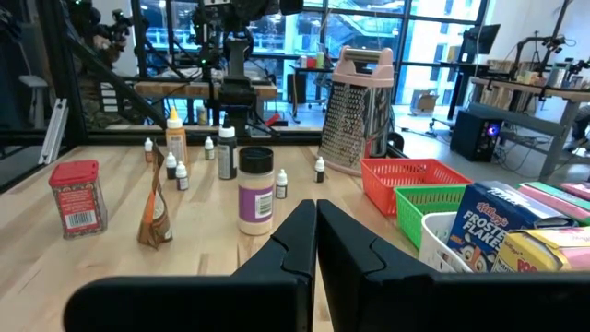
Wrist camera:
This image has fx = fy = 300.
Seen from the camera, does the yellow box located at 546,250 have to move closer or farther to get over to the red box located at 75,183?
=> Farther.
In the camera image, is the yellow box located at 546,250 up or down from the red box located at 75,183?
=> Down.
For the red box located at 75,183 to end up at the blue box located at 499,210, does it shift right or left?
=> Right.
Moving the yellow box located at 546,250 horizontally to reach the red box located at 75,183: right or left?
=> Left.
